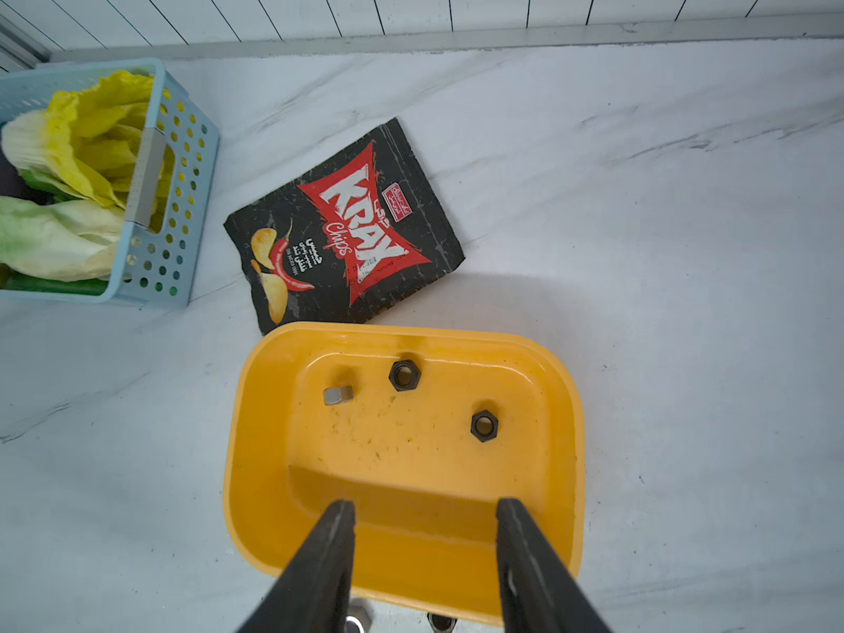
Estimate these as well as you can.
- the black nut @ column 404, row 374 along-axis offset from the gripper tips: 19.1 cm.
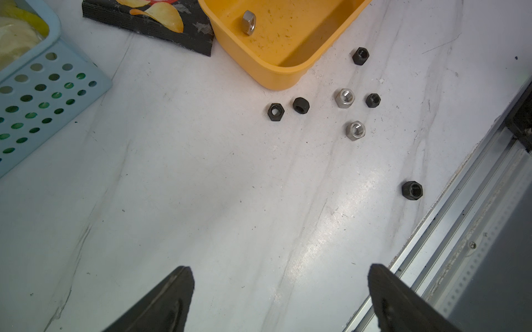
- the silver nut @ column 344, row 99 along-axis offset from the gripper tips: 23.1 cm.
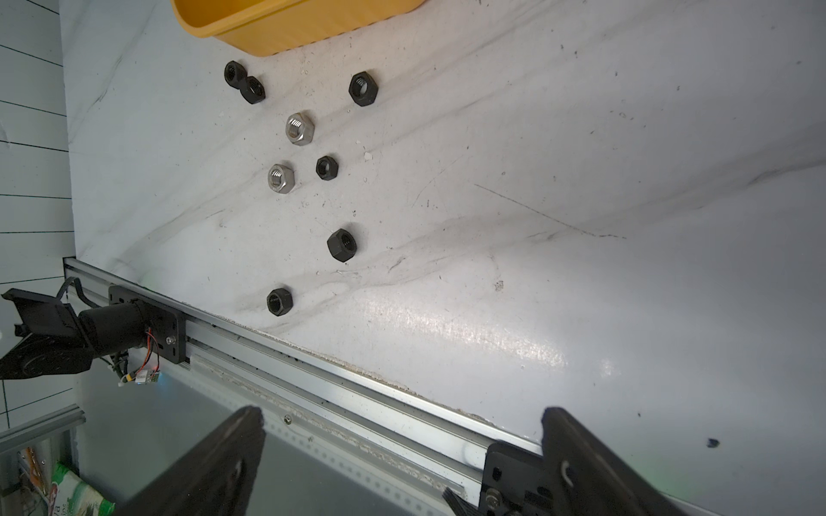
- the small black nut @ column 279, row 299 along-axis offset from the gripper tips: 18.1 cm.
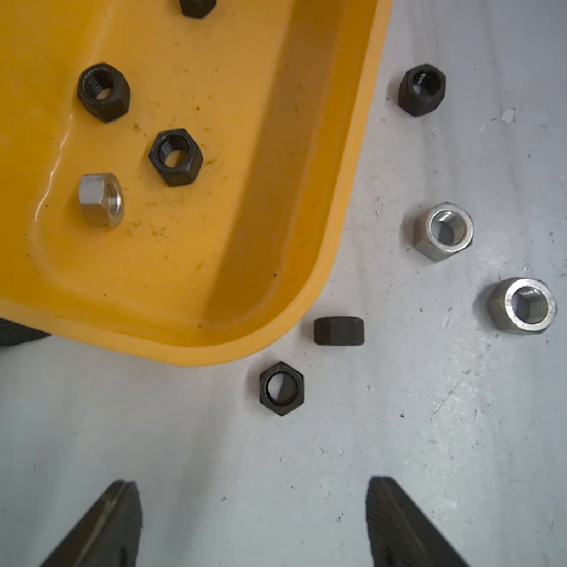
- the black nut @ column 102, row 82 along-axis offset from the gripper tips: 15.6 cm.
